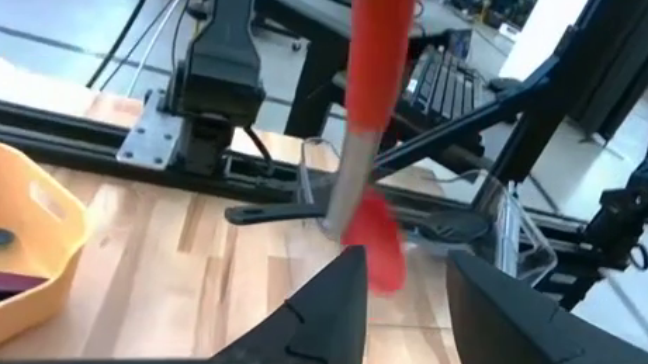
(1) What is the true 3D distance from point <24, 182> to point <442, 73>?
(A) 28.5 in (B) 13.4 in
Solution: (A)
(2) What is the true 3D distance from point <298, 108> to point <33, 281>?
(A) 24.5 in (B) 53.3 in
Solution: (A)
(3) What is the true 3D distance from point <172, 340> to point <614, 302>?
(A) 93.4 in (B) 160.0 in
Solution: (A)
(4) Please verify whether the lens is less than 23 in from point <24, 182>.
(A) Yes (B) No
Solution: (A)
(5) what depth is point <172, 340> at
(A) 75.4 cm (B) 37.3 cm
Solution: (B)
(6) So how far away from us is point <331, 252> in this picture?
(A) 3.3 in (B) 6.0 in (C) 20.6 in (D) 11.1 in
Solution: (C)
